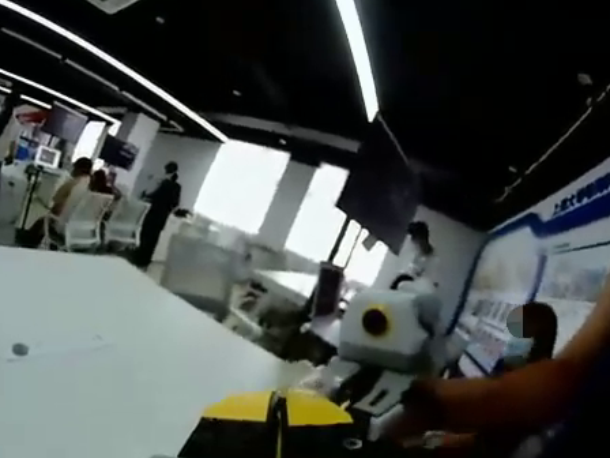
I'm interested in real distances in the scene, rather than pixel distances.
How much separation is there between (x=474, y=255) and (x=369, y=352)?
464.4 centimetres

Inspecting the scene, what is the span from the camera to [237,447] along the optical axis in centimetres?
6.0

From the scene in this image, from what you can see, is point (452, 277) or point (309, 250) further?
point (309, 250)

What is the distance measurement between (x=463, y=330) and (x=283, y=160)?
4151mm

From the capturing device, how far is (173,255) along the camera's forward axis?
149.4 centimetres

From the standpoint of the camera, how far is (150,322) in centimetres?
70.8

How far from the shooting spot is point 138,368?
48.1 centimetres

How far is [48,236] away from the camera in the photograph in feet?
6.080

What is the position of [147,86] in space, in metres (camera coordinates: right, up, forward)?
(-2.303, 2.235, 3.525)

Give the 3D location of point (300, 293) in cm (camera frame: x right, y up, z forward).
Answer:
(-3.4, -49.8, 219.1)

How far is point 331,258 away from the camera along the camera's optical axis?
1111 mm

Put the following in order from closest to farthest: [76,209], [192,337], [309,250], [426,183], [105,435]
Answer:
[105,435]
[192,337]
[76,209]
[426,183]
[309,250]

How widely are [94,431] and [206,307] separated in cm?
128.3

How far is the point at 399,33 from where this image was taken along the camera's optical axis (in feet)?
6.098

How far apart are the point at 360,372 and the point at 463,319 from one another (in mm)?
3876

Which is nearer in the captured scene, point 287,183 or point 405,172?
point 405,172

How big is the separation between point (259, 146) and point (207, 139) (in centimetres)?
116.7

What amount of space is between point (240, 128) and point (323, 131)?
1.856 metres

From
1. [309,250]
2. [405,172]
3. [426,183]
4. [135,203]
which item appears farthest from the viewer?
[309,250]

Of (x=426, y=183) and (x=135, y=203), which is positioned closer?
(x=135, y=203)

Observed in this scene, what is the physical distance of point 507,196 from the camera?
3.288m

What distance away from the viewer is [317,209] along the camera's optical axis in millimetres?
5036

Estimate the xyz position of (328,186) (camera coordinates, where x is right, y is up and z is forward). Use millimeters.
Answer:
(426, 759, 5079)
